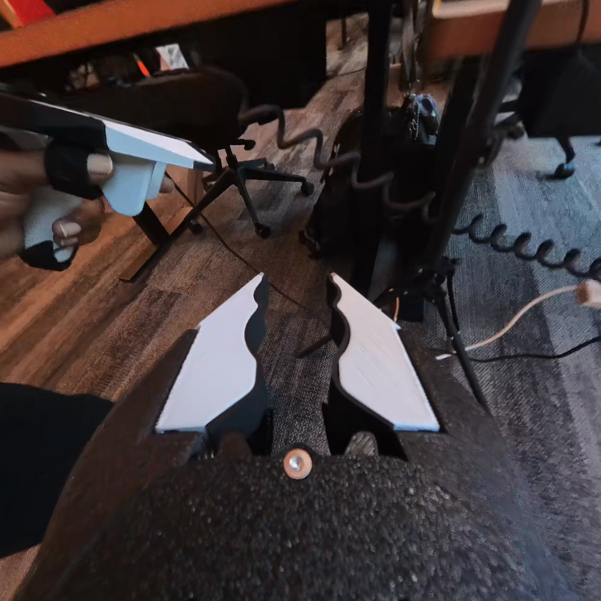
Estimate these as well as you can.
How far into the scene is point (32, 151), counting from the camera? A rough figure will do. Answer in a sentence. The camera is 16 cm from point (32, 151).
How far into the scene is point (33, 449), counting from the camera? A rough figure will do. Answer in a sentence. The camera is 17 cm from point (33, 449).
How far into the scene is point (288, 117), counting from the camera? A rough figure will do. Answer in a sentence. The camera is 218 cm from point (288, 117).
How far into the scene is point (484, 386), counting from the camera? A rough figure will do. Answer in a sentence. The camera is 67 cm from point (484, 386).
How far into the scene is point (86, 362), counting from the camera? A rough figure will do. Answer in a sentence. The camera is 93 cm from point (86, 362).
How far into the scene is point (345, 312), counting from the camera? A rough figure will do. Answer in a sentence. The camera is 10 cm from point (345, 312).
